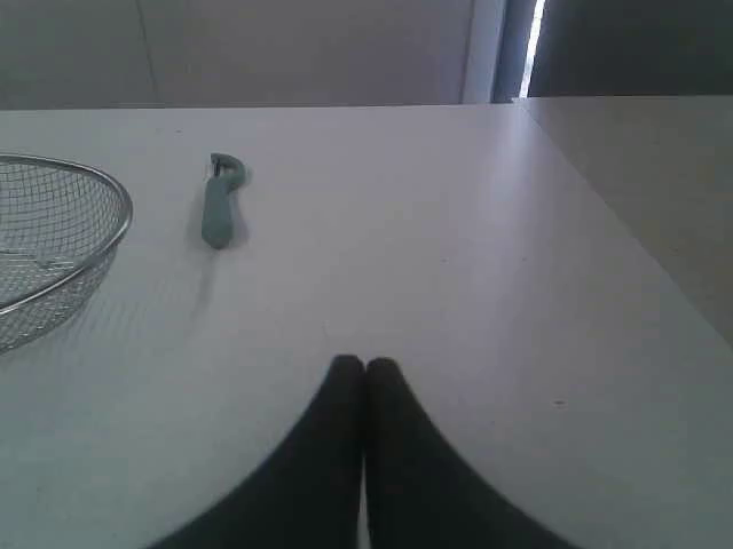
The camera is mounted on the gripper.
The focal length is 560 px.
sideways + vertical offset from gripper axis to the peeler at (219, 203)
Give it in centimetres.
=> 12 to the left / 6 down
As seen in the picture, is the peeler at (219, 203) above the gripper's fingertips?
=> yes
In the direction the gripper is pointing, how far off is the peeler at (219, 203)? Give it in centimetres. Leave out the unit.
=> 37
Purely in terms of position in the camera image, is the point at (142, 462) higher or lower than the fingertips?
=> lower
